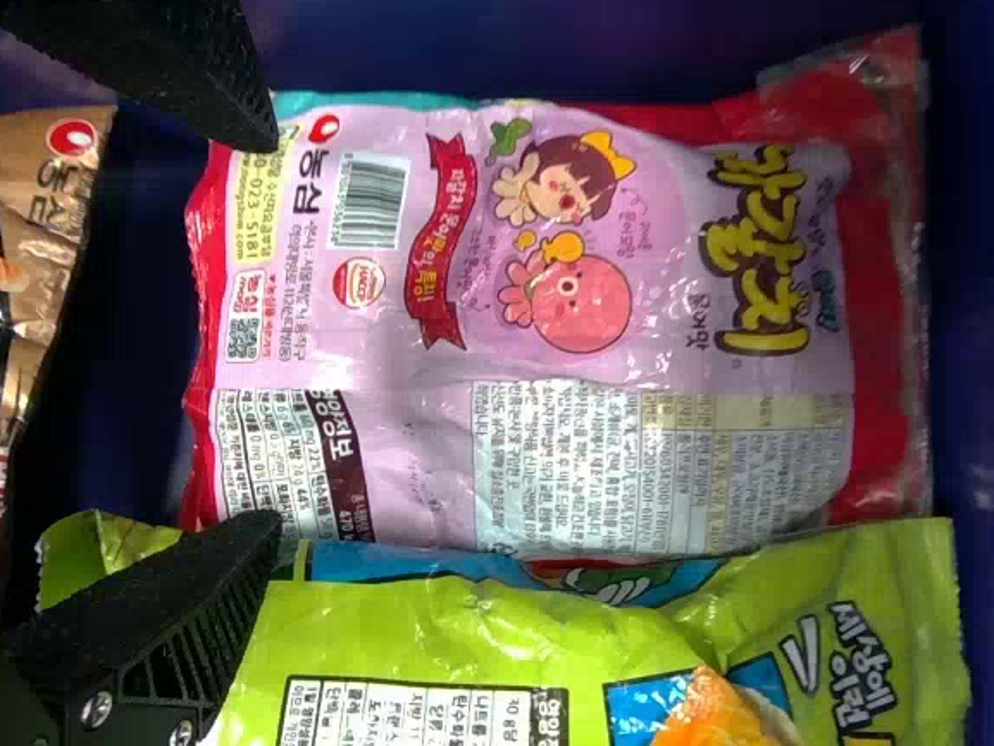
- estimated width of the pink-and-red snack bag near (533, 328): 13.0 cm
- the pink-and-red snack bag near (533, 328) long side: 21.1 cm
